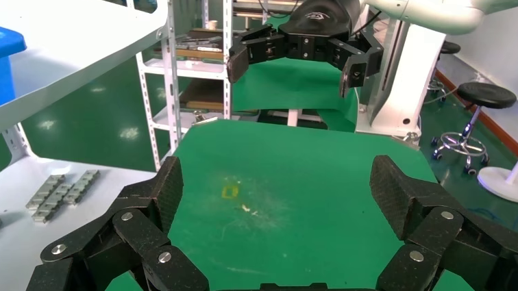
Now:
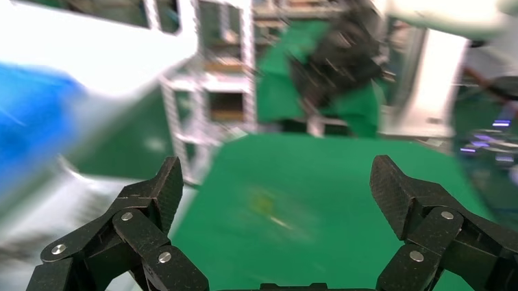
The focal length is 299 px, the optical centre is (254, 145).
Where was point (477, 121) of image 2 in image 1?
[441, 124]
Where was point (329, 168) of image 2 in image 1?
[306, 158]
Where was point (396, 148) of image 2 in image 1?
[372, 142]
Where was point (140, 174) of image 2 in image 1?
[104, 161]
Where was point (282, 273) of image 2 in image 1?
[253, 264]
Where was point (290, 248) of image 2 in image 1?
[262, 238]
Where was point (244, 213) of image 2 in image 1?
[215, 201]
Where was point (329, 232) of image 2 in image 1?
[303, 222]
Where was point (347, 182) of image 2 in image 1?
[322, 173]
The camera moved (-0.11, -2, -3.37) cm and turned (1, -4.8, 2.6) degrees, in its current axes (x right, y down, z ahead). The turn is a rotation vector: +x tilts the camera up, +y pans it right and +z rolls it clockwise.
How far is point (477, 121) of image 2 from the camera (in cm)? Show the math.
Match in image 1: (441, 124)
Lens distortion: small
With the camera's turn undone = (441, 124) rotated by (-1, 4.8, -2.6) degrees = (476, 119)
Parallax in y = 119 − 121 = -2 px, too small to triangulate
Estimated depth ≈ 243.8 cm
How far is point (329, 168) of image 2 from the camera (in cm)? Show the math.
Match in image 1: (306, 158)
Lens distortion: small
With the camera's turn undone = (306, 158) rotated by (-1, 4.8, -2.6) degrees = (333, 161)
Parallax in y = 161 − 168 = -7 px, too small to triangulate
Estimated depth ≈ 72.2 cm
